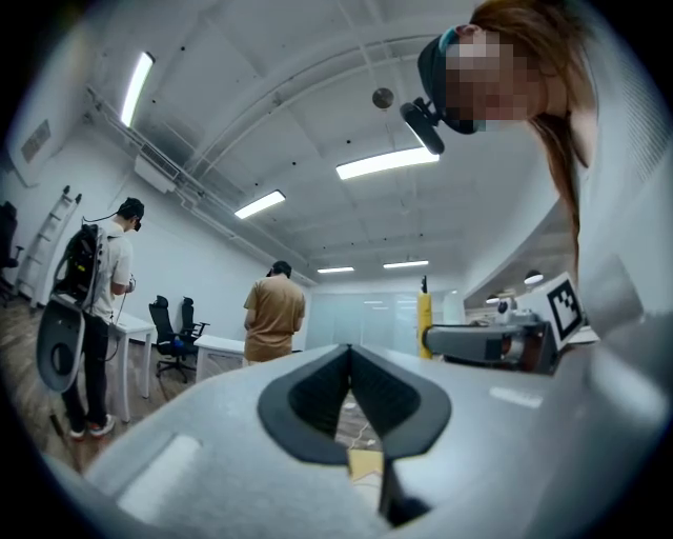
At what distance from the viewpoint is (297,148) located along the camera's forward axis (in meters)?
2.02

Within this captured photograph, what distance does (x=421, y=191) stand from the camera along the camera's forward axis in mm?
2626

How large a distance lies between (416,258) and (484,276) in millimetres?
2088

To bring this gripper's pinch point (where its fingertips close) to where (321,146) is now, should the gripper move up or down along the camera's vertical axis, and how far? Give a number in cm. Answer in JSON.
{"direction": "up", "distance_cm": 182.8}

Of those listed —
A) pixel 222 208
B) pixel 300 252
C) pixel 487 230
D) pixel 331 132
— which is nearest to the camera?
pixel 331 132

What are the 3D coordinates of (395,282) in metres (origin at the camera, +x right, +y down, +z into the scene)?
(1.634, 0.463, 4.619)

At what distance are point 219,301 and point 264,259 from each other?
156.3 cm

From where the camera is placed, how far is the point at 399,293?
4.47 m

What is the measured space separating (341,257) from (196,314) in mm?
4209

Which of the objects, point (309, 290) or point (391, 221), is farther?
point (309, 290)

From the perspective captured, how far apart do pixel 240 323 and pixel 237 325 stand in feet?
0.30

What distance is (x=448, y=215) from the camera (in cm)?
307.6

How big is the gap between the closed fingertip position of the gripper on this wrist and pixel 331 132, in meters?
2.53

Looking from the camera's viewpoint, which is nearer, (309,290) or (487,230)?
(487,230)

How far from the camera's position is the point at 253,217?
3532mm

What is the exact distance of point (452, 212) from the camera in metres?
2.96

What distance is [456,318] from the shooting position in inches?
144.61

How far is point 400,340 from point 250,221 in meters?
4.74

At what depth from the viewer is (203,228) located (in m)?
2.58

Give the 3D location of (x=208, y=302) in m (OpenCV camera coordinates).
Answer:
(-2.687, 0.716, 2.616)

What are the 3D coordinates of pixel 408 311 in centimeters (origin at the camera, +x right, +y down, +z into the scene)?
(188.8, 123.9, 420.2)

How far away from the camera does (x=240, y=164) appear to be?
2.18m

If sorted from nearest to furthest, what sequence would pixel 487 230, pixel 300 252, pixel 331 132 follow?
pixel 331 132, pixel 487 230, pixel 300 252

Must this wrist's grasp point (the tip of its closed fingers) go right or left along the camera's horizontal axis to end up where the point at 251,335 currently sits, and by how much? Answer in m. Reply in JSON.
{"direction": "left", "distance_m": 0.672}

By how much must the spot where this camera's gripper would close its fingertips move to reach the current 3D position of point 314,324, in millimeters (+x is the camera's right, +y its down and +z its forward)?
(-870, 1804, 4794)

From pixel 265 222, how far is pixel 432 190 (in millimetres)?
3917
